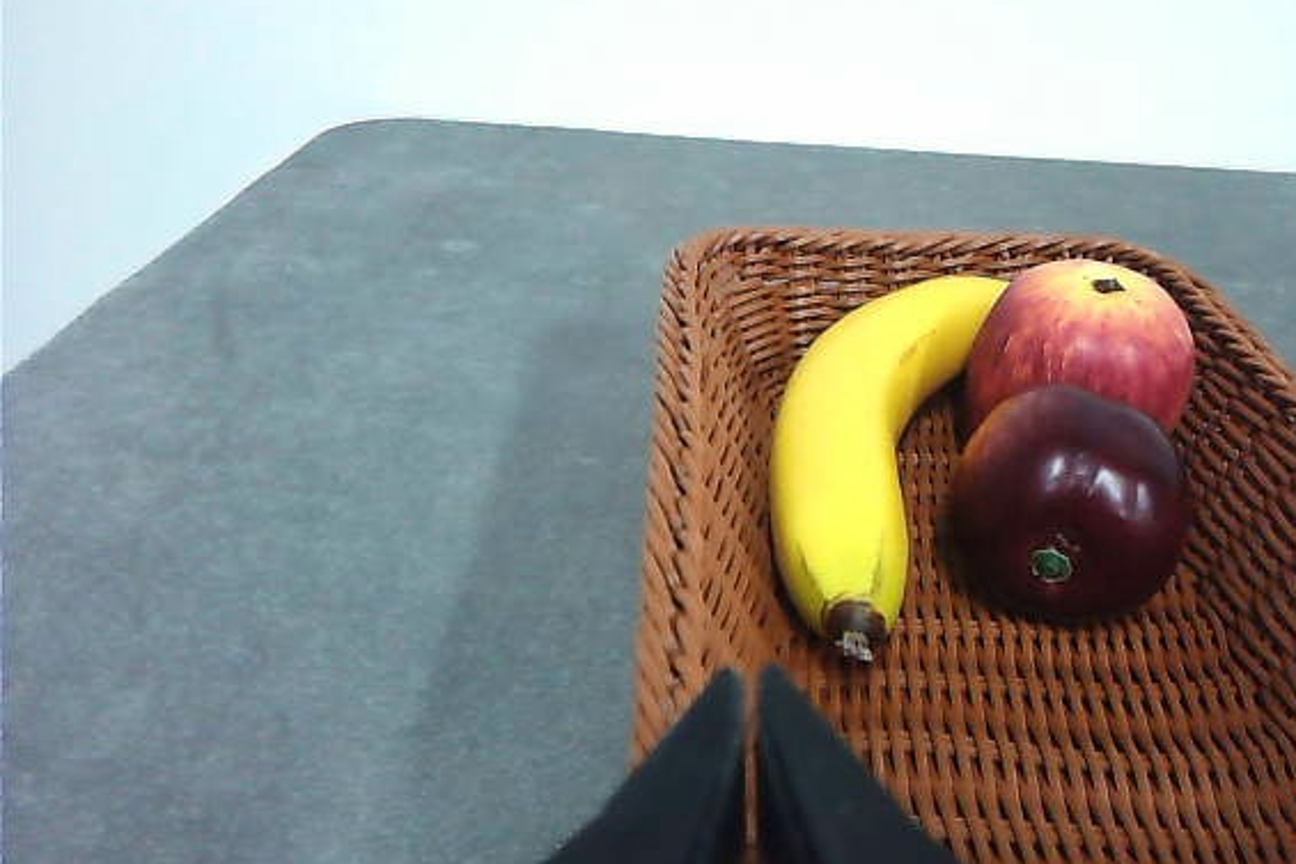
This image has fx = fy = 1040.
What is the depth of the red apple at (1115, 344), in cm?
31.5
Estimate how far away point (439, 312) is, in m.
0.45
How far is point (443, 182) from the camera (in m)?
0.59
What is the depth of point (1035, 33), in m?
0.65
